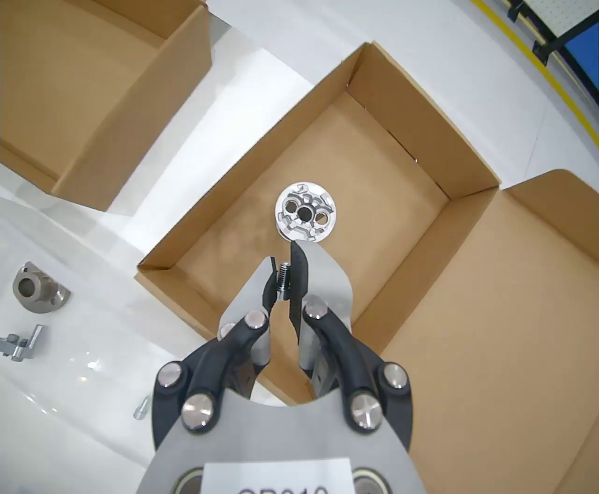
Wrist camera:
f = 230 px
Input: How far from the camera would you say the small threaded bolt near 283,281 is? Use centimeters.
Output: 12.2 cm
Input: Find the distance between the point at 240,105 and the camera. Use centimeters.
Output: 26.5 cm
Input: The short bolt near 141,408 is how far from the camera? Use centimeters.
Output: 23.5 cm
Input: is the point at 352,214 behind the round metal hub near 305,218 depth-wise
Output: yes
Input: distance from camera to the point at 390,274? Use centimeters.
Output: 28.4 cm
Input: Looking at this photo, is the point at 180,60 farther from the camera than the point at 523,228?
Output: no
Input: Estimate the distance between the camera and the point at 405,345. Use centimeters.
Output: 20.7 cm
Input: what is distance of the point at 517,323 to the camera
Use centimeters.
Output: 21.4 cm
